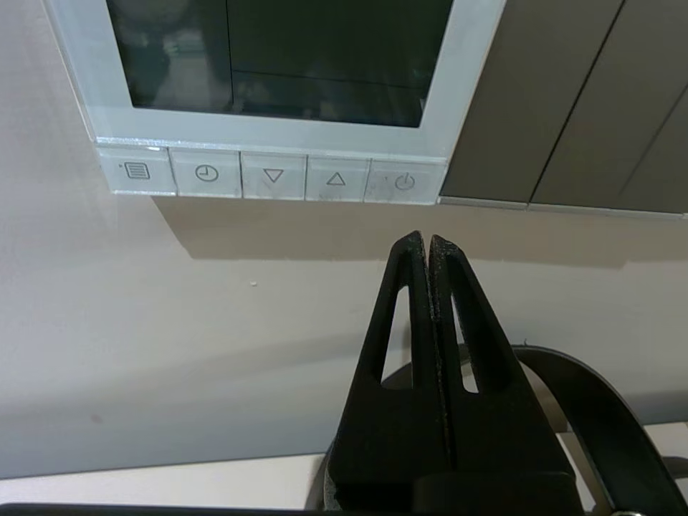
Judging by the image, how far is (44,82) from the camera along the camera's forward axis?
0.117 meters

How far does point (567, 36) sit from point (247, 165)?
81 millimetres

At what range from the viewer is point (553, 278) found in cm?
19.2

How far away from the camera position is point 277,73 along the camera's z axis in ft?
0.331

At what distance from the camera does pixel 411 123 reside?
11.1cm

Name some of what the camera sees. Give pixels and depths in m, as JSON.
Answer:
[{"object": "buttons", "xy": [273, 175], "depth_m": 0.119}]

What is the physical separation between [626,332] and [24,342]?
28.1cm

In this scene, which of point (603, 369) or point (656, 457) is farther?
point (603, 369)

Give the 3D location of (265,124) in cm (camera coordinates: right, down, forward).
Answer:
(-1.8, -3.1, 10.9)

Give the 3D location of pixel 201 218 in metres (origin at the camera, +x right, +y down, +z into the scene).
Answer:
(-0.045, -0.013, 0.153)

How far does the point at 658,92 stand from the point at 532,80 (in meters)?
0.036

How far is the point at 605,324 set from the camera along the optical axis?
225mm

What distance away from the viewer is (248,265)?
0.563 ft

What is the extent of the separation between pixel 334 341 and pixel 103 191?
11.4 cm

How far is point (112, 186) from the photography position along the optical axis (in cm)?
11.9

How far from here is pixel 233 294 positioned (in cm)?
18.3

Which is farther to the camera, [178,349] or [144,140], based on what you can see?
[178,349]

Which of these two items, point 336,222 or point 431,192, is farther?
point 336,222
